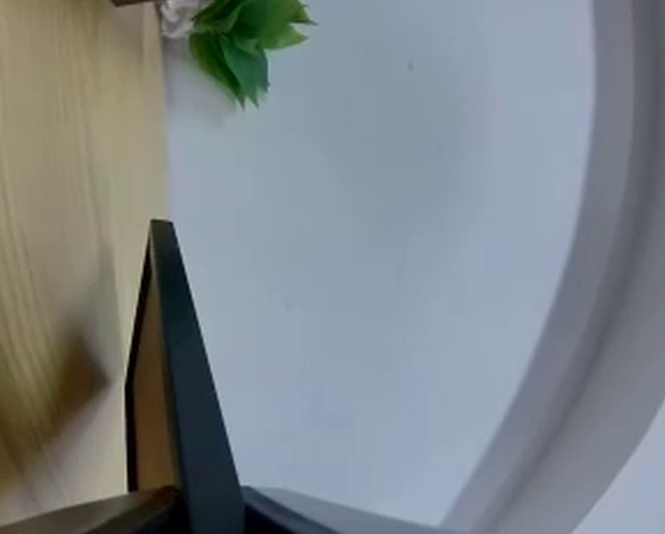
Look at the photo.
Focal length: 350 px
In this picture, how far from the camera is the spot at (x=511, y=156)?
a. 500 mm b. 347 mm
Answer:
a
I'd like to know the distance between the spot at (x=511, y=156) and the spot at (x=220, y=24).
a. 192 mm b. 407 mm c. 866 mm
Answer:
b
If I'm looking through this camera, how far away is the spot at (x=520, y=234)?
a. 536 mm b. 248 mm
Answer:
a
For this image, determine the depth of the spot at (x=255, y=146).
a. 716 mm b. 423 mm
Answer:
b
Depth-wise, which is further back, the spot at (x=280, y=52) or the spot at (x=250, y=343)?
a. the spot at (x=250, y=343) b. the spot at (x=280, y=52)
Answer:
a
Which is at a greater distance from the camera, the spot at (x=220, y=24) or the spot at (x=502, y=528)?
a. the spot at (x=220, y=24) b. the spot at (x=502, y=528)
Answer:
b
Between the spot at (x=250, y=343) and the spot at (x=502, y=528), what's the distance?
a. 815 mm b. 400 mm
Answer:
a
